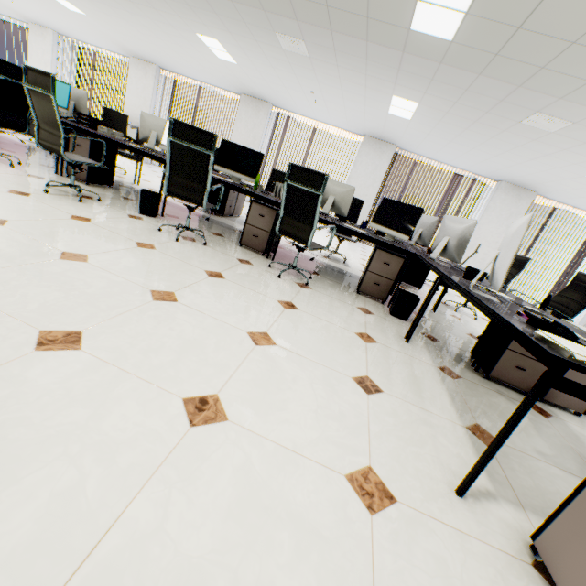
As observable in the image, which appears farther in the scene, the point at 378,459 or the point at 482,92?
the point at 482,92

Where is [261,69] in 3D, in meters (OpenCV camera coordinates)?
(-0.68, -4.82, 6.31)

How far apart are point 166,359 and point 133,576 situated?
0.87 metres

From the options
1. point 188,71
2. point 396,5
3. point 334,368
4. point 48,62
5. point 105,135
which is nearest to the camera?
point 334,368

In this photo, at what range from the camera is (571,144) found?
4.62m

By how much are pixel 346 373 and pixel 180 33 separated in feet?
24.8

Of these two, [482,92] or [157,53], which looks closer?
[482,92]

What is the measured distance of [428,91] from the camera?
4598mm

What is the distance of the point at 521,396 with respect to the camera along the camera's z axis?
254cm

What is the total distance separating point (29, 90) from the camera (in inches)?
117

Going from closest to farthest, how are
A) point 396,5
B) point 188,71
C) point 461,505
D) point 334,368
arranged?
point 461,505 → point 334,368 → point 396,5 → point 188,71

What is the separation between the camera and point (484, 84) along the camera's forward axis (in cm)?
388

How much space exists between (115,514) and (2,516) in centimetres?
25

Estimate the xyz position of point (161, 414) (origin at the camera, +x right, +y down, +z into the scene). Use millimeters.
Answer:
(-522, 482, 1164)

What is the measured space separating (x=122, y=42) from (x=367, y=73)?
7.73 meters

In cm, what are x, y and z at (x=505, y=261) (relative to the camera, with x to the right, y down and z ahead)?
(118, -18, 163)

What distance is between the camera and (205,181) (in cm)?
308

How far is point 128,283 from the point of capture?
2.04m

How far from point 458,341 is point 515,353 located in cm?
89

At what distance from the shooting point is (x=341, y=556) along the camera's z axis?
91cm

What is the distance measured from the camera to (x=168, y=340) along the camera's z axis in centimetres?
161

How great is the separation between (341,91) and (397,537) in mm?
6941

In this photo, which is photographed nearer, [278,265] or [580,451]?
[580,451]
